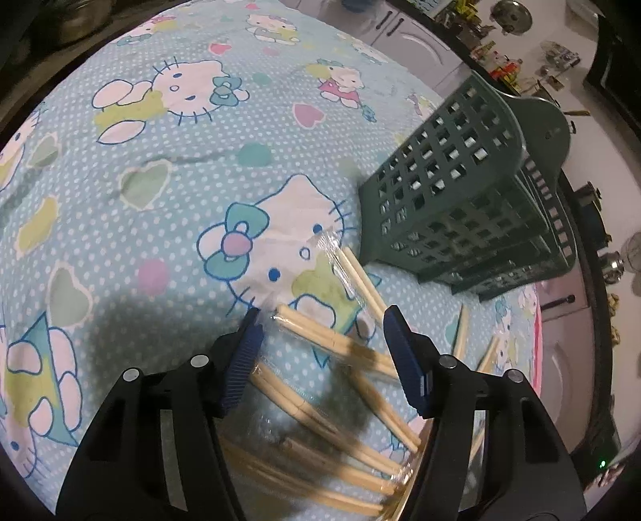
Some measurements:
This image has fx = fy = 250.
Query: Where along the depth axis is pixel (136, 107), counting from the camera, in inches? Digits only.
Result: 4
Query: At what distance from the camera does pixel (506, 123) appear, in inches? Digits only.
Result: 3
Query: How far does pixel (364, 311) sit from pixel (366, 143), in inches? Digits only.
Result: 6
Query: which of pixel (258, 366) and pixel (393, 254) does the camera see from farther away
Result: pixel (393, 254)
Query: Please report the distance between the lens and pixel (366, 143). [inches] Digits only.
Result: 8
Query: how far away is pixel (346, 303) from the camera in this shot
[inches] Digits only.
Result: 5
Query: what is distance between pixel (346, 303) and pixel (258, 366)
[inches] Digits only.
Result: 2
